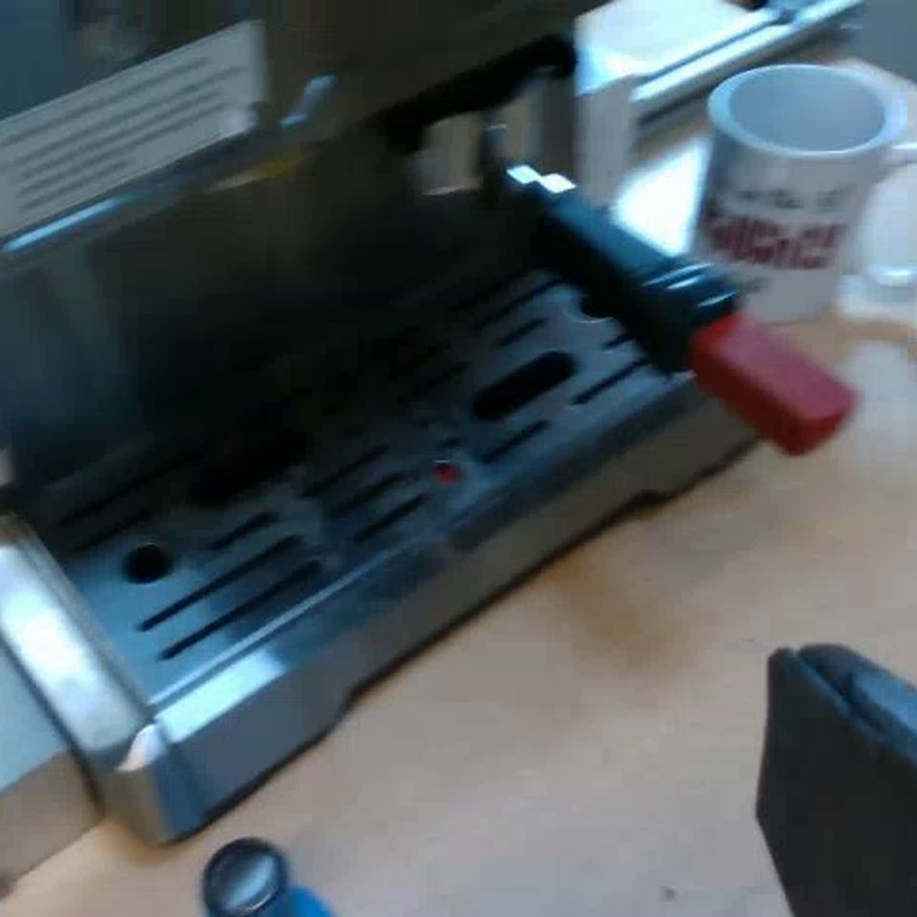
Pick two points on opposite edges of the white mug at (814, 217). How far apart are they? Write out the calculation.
True span: about 11.7 cm
Edge pixels: (811, 315), (820, 67)
Span in pixels = sqrt((820 - 811)^2 + (315 - 67)^2) = 248 px
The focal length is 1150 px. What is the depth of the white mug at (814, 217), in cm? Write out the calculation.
Distance from the camera = focal length * true span / span in pixels = 1150 * 11.7 / 248 = 54.3 cm
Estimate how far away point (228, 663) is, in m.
0.392
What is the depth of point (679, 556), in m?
0.479
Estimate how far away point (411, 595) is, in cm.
41.4
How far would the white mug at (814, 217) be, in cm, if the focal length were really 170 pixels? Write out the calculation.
Distance from the camera = focal length * true span / span in pixels = 170 * 11.7 / 248 = 8.0 cm
